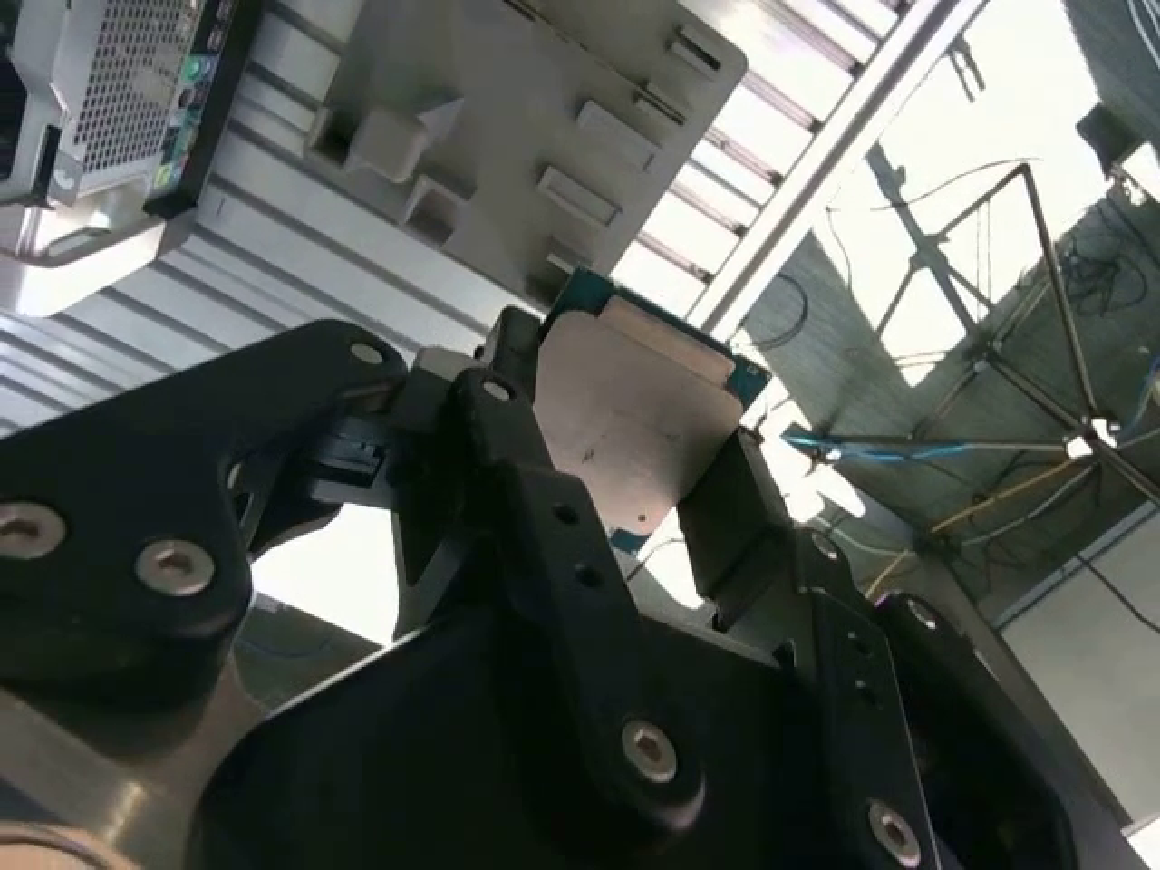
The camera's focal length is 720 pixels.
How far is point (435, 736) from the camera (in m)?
0.063
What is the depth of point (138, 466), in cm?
6.9
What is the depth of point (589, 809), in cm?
5.7
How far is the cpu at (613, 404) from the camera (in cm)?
14.6
